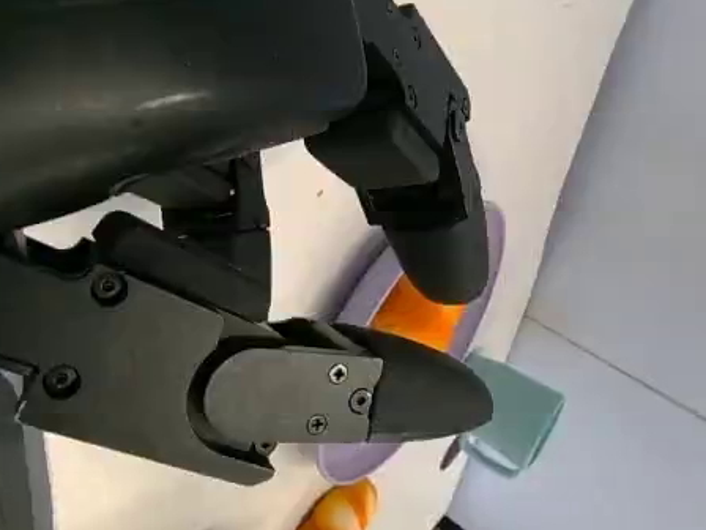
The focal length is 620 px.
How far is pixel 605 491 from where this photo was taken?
703 millimetres

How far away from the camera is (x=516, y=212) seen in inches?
20.94

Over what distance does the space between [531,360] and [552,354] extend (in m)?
0.031

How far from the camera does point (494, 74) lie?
1.243 ft

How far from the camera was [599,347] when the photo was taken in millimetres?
650

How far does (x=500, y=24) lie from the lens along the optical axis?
13.96 inches

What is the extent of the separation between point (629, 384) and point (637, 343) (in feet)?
0.166

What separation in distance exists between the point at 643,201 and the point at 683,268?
0.239ft

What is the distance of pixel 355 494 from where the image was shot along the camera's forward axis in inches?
17.82

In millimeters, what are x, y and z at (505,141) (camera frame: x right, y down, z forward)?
(109, -89, 443)

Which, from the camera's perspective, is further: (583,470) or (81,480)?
(583,470)

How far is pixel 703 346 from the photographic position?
1.874 feet

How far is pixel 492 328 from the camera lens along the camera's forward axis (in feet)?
2.061

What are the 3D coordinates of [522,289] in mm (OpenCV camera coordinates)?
(182, 26, 661)

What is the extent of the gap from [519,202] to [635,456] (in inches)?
13.28

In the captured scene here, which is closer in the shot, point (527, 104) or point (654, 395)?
point (527, 104)

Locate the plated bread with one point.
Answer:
[416,313]

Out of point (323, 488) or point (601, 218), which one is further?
point (601, 218)
